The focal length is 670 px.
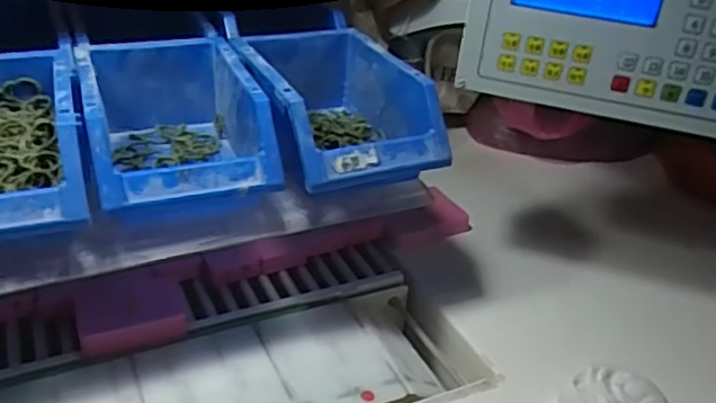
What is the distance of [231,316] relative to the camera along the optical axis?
551 millimetres

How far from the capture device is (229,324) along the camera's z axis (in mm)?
538

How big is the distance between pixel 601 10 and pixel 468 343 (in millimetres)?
279

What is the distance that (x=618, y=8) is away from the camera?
0.496 meters

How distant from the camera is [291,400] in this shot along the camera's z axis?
473mm

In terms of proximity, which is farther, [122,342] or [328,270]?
[328,270]

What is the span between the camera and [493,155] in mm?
856

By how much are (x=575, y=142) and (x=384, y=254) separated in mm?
321

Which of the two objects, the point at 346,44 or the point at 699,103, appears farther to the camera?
the point at 346,44

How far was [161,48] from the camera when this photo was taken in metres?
0.566

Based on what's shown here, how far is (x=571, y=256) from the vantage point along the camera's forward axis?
0.687 meters

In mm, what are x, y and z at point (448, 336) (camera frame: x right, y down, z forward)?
(77, 114, 569)

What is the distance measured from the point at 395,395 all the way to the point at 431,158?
0.591 feet

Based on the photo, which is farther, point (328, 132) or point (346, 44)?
point (346, 44)

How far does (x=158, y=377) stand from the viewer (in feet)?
1.589

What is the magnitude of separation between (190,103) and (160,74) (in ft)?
0.117

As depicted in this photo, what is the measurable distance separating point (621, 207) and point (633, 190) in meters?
0.053

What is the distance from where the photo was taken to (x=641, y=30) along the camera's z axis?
496 mm

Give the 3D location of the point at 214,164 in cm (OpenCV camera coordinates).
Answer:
(-9.9, -2.5, 46.4)

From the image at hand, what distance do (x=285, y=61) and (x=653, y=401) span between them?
400 mm

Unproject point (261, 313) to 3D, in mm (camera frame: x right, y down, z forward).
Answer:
(-80, 93, 556)

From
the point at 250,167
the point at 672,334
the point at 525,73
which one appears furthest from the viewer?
the point at 672,334

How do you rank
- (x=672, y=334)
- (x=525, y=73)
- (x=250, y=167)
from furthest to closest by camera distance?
1. (x=672, y=334)
2. (x=525, y=73)
3. (x=250, y=167)
